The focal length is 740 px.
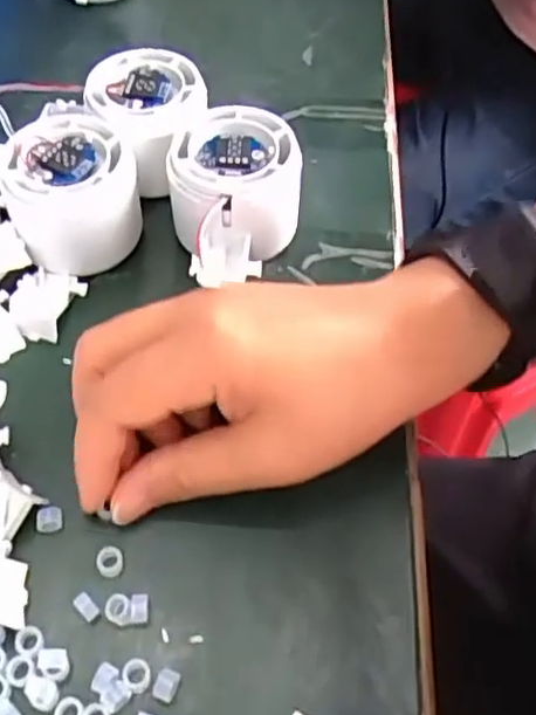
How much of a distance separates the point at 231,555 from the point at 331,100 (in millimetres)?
263

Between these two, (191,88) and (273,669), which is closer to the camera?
(273,669)

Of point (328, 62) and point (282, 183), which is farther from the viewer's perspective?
point (328, 62)

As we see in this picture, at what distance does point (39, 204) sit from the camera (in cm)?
29.9

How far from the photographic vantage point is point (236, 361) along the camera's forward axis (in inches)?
9.40

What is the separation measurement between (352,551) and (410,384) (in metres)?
0.065

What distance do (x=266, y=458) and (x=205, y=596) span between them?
5.2cm

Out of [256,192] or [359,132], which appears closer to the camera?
[256,192]

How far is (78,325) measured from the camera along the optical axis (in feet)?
1.051

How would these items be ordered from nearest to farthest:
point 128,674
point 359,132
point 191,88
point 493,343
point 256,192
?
point 128,674 < point 493,343 < point 256,192 < point 191,88 < point 359,132

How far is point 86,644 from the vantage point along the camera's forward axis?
251mm

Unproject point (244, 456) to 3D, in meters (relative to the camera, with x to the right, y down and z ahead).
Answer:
(-0.008, 0.033, 0.255)

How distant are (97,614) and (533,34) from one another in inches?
26.30

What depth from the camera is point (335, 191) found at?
374mm

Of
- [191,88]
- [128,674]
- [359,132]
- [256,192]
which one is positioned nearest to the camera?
[128,674]

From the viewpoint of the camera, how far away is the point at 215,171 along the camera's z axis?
30.8cm

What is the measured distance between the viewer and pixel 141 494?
267 millimetres

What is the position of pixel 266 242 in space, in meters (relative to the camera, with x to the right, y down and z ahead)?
(-0.001, -0.052, 0.329)

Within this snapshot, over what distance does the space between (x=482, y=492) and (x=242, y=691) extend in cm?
25.7

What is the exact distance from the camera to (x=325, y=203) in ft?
1.206

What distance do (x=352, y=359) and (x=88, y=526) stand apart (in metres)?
0.113

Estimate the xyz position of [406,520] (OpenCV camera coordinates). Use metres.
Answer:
(0.050, 0.058, 0.282)

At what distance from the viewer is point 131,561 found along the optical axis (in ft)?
0.874
